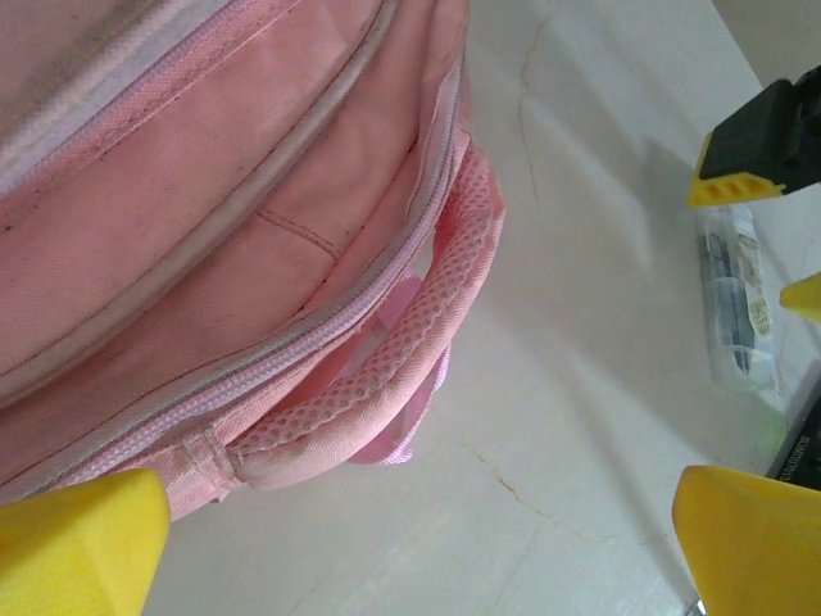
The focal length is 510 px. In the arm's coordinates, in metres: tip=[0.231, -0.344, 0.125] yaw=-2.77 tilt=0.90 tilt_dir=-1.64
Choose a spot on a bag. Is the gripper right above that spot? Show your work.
Bag: pixel (221, 208)
Where the gripper would land: (286, 483)
Gap right in the image ≈ -0.037 m
Gap up in the image ≈ 0.069 m
Image right, in the arm's axes = (cos(yaw), sin(yaw)) = (cos(-2.77), sin(-2.77)) = (-0.932, -0.363)
Image up, in the arm's axes = (-sin(yaw), cos(yaw)) = (0.363, -0.932)
Move = gap right × image right + gap up × image up = -0.037 × (-0.932, -0.363) + 0.069 × (0.363, -0.932) = (0.060, -0.051) m
Goal = tip + move = (0.231, -0.344) + (0.060, -0.051) = (0.291, -0.395) m
Length of the move = √(0.060² + (-0.051)²) = 0.079 m
Lined up (within 0.02 m)? 0.079 ≥ 0.02, so no
